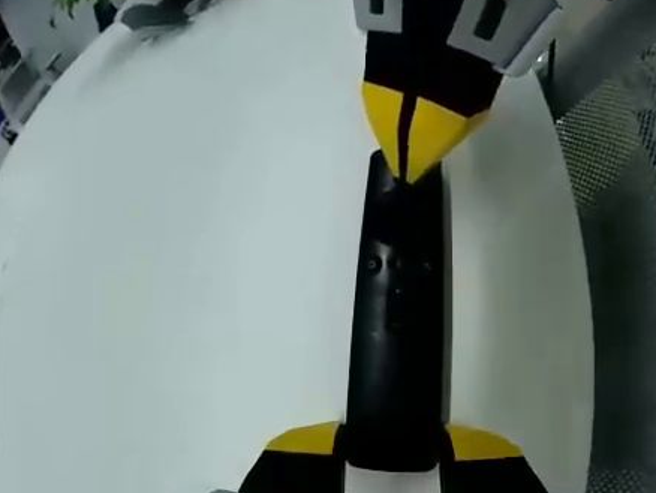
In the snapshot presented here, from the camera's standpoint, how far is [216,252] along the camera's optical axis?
0.562 ft

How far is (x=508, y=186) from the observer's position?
0.153 metres

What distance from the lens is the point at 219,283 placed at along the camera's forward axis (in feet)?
0.534

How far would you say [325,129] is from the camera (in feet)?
0.636

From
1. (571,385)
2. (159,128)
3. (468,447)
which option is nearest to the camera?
(468,447)

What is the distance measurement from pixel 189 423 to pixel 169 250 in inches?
3.92

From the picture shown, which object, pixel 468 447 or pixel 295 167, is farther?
pixel 295 167

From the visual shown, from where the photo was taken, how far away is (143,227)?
0.194m

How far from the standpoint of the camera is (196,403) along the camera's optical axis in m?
0.139

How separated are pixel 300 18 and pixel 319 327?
32.1cm

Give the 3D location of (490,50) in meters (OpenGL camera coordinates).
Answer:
(0.047, 0.064, -0.077)

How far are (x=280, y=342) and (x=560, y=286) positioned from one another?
141 millimetres

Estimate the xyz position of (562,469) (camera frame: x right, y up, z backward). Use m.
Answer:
(0.102, -0.104, -0.088)

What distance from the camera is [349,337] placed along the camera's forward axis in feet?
0.452

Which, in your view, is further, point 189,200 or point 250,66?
point 250,66

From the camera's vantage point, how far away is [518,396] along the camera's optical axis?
0.360 ft

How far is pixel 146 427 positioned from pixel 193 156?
17.8 centimetres

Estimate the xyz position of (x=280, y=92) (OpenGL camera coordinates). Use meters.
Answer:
(-0.041, 0.117, -0.222)

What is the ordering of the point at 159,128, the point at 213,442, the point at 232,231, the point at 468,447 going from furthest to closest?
the point at 159,128
the point at 232,231
the point at 213,442
the point at 468,447

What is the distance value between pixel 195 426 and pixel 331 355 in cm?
8.4

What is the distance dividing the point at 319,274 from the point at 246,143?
111 mm

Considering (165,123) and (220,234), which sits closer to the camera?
(220,234)

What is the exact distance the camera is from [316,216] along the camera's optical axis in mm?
167
